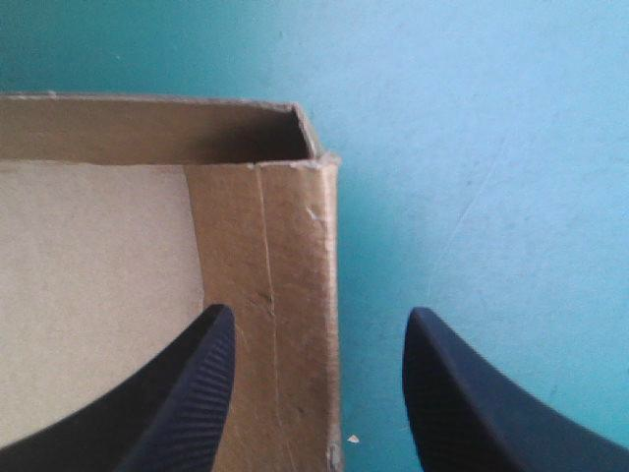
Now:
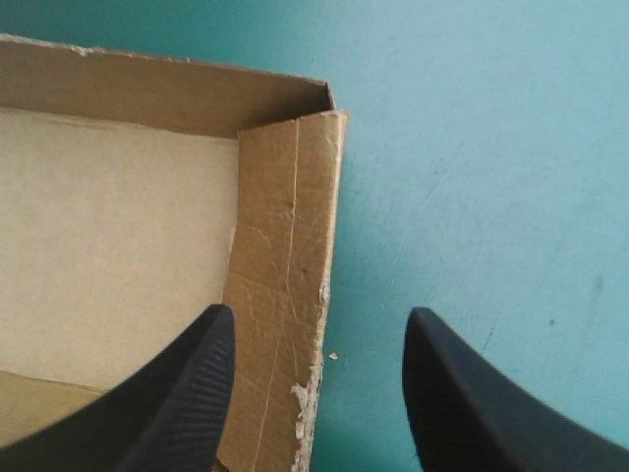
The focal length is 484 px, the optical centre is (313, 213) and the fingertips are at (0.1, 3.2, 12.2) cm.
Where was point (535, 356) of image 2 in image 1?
[612, 414]
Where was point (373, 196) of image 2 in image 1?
[386, 224]
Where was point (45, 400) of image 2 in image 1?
out of view
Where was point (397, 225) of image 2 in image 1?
[422, 261]
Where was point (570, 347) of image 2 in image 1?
out of view
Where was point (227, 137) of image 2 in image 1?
[170, 163]
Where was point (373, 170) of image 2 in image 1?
[383, 187]
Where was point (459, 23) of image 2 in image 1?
out of view
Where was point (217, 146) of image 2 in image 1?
[160, 175]
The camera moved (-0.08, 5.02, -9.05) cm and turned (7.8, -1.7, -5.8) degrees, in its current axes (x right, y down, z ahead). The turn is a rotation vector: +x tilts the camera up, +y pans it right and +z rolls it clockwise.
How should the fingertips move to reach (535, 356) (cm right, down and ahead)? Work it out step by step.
In image 1: (612, 414)
Lens distortion: small
Corrected for the turn = (612, 414) rotated by (-7.8, 1.7, 5.8) degrees = (628, 535)
Parallax in y = 535 − 356 = 179 px
Pixels from centre = 535 − 213 = 322 px
Depth = (focal length × move down − pixels from centre × move ahead) ÷ parallax = (484 × 5.02 − 322 × (-9.05)) ÷ 179 = (2429.68 − (-2914.1)) ÷ 179 = 5343.78 ÷ 179 = 29.9 cm
Right of the camera ≈ 13.5 cm
Down from the camera ≈ 8.7 cm
Offset = (right, down, depth) − fingertips = (13.5, 8.7, 29.9) − (0.1, 3.2, 12.2) = (13.4, 5.5, 17.7) cm
Would closing now pinch that exact spot? no
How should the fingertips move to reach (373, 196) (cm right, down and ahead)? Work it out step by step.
In image 1: (386, 224)
Lens distortion: small
Corrected for the turn = (386, 224) rotated by (-7.8, 1.7, 5.8) degrees = (397, 299)
Parallax in y = 299 − 196 = 103 px
Pixels from centre = 299 − 213 = 86 px
Depth = (focal length × move down − pixels from centre × move ahead) ÷ parallax = (484 × 5.02 − 86 × (-9.05)) ÷ 103 = (2429.68 − (-778.3)) ÷ 103 = 3207.98 ÷ 103 = 31.1 cm
Right of the camera = (x − centre x) × depth ÷ focal length = (373 − 313) × 31.1 ÷ 484 = 3.9 cm
Down from the camera = (y − centre y) × depth ÷ focal length = (196 − 213) × 31.1 ÷ 484 = -1.1 cm
Offset = (right, down, depth) − fingertips = (3.9, -1.1, 31.1) − (0.1, 3.2, 12.2) = (3.8, -4.3, 18.9) cm
Would closing now pinch that exact spot? no
